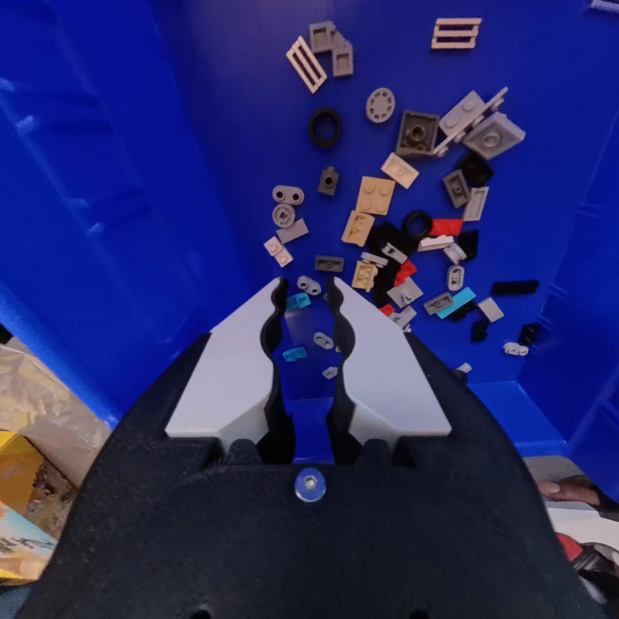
Camera distance of the blue bin at pixel (134, 201)? Round it. 8 cm
Depth-wise, the red plate at pixel (445, 227) or the large grey assembly at pixel (482, 123): which comes first? the large grey assembly
how far between the large grey assembly at pixel (482, 123) and the blue bin at pixel (134, 201)
Round it. 14 cm
How far is the tan plate at pixel (377, 195) from where the picture was taken? Round it. 13 cm
What distance separates the tan plate at pixel (377, 195) from the yellow box at pixel (16, 469)? Round it. 41 cm
What's the 3D distance the spot at (295, 103) to the red plate at pixel (445, 227)? Round it. 9 cm
For this image, determine the depth of the yellow box at pixel (16, 469). Round it. 26 cm
